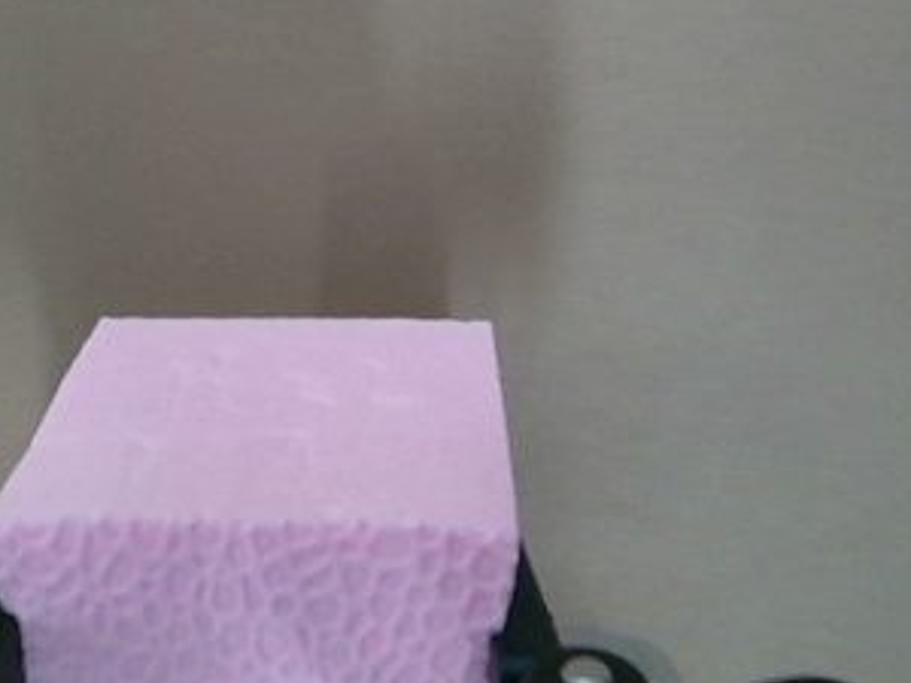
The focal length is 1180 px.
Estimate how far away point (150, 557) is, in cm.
11.8
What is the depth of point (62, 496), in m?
0.12
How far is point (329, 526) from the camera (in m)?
0.12
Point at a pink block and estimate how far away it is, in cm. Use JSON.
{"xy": [253, 532], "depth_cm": 11.7}
